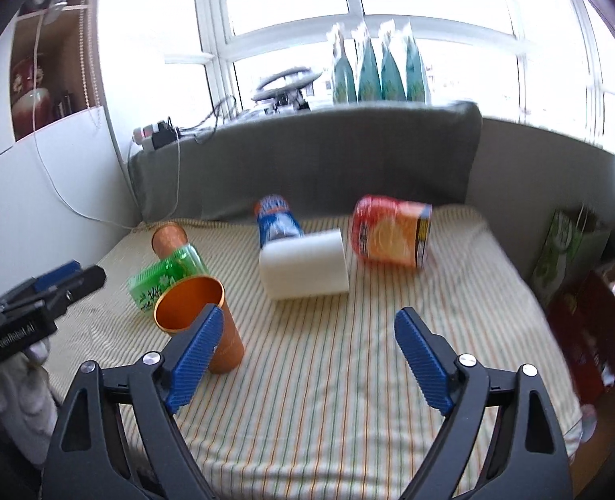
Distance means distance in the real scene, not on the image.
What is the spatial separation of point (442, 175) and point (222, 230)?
1.500 feet

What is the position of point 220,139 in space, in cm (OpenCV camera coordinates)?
(-18.1, -22.7, 45.3)

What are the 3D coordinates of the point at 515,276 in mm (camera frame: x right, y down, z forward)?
(280, 38, 245)

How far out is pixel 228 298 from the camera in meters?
0.322

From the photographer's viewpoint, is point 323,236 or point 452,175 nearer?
point 323,236

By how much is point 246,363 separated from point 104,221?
0.604 m

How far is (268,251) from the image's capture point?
0.922 ft

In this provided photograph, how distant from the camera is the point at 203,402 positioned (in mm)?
195

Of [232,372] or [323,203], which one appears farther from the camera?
[323,203]

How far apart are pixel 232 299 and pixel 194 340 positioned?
249 millimetres

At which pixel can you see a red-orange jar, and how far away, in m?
(392, 236), 0.279 m

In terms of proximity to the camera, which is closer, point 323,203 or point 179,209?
point 323,203

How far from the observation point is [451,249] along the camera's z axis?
316mm

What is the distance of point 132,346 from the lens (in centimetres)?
25.6

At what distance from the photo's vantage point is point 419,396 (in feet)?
0.568

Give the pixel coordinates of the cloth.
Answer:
(326,382)

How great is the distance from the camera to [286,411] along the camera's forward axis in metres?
0.186

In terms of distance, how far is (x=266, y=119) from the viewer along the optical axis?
1.398 ft

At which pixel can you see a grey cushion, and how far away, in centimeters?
(305, 157), 44.9 centimeters

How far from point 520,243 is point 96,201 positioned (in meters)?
1.105
